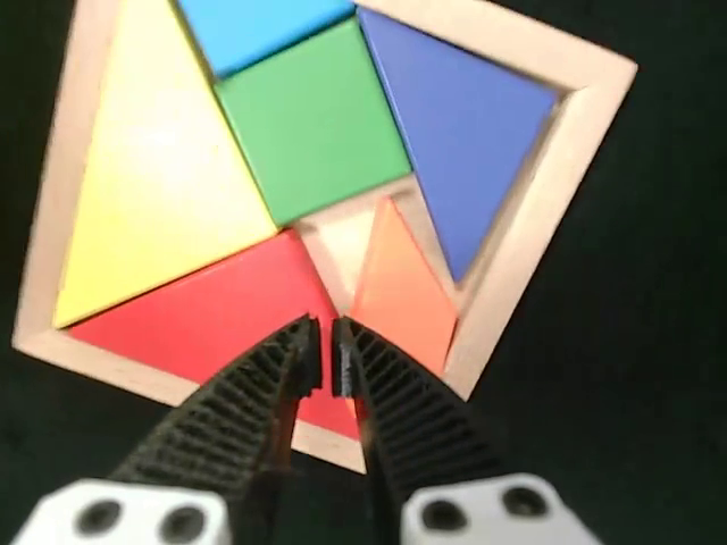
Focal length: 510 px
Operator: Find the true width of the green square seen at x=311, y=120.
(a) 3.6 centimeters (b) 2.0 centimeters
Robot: (a) 3.6 centimeters
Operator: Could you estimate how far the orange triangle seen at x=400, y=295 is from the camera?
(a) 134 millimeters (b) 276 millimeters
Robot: (a) 134 millimeters
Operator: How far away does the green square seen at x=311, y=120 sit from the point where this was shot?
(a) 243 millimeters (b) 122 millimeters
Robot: (b) 122 millimeters
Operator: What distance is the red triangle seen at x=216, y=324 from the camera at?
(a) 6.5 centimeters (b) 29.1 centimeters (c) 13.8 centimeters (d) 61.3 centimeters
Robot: (c) 13.8 centimeters
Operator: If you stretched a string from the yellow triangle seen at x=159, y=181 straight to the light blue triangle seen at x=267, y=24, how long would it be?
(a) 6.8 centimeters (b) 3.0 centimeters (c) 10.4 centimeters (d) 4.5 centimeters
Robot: (d) 4.5 centimeters
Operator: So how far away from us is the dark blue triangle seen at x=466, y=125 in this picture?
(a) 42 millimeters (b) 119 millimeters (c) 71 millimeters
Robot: (b) 119 millimeters
